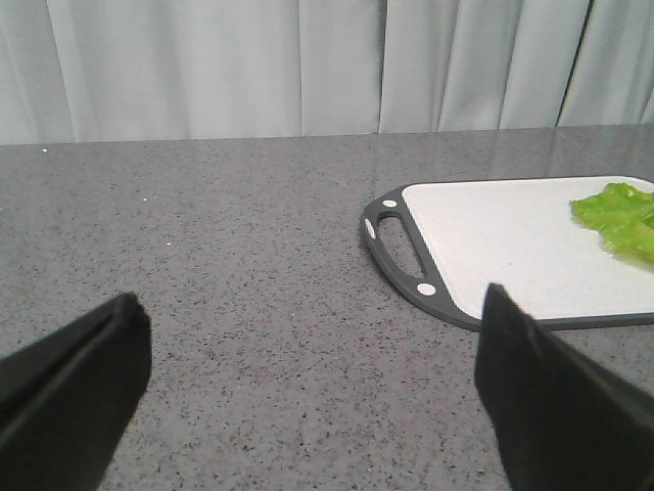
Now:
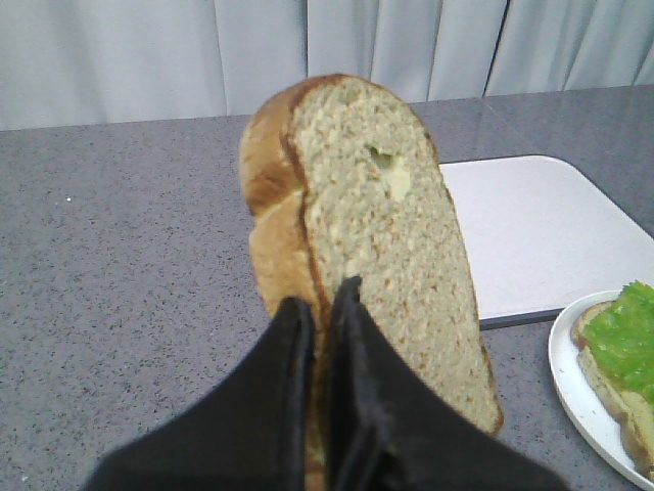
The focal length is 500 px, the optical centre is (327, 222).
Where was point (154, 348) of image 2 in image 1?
[237, 323]
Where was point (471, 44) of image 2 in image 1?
[544, 73]
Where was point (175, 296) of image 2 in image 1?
[256, 280]
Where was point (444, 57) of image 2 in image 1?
[516, 86]
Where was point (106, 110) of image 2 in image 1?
[191, 126]
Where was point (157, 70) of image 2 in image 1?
[241, 89]
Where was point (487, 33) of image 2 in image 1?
[561, 62]
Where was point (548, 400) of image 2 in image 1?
out of view
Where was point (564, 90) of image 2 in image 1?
[640, 123]
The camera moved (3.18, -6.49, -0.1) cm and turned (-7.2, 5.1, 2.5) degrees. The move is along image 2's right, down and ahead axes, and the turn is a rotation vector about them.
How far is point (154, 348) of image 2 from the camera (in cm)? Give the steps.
In image 1: (237, 323)
Lens distortion: small
Without the rotation = (237, 323) rotated by (7.2, -5.1, -2.5) degrees = (195, 265)
Shift in y = 265 - 348 = -83 px
Pixels from centre = 265 - 222 = 43 px
Depth = (focal length × move down - pixels from centre × move ahead) / shift = (500 × (-6.49) - 43 × (-0.1)) / (-83) = (-3245 - (-4.3)) / (-83) = -3240.7 / (-83) = 39.0 cm
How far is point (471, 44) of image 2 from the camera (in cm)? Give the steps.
In image 1: (544, 73)
Lens distortion: small
Without the rotation = (544, 73) rotated by (7.2, -5.1, -2.5) degrees = (494, -1)
Shift in y = -1 - 44 = -45 px
Pixels from centre = -1 - 222 = -223 px
Depth = (focal length × move down - pixels from centre × move ahead) / shift = (500 × (-6.49) - (-223) × (-0.1)) / (-45) = (-3245 - 22.3) / (-45) = -3267.3 / (-45) = 72.6 cm
